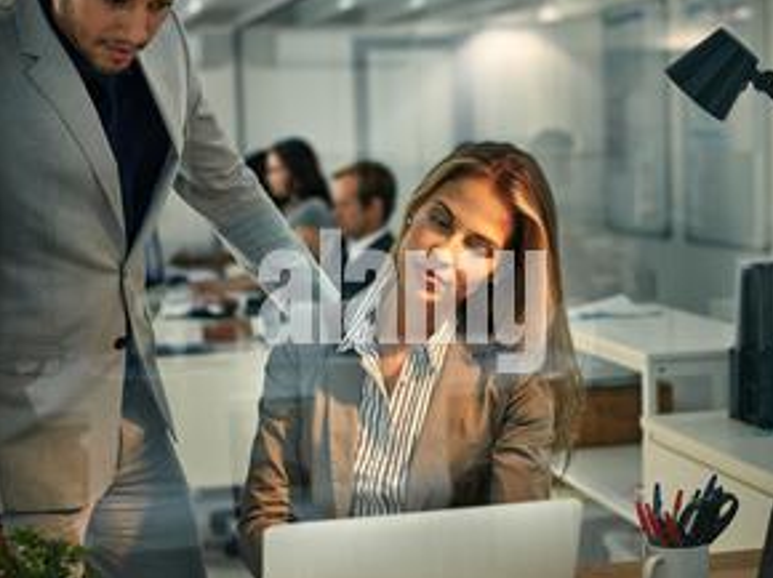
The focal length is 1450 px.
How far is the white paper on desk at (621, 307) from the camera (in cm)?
262.7
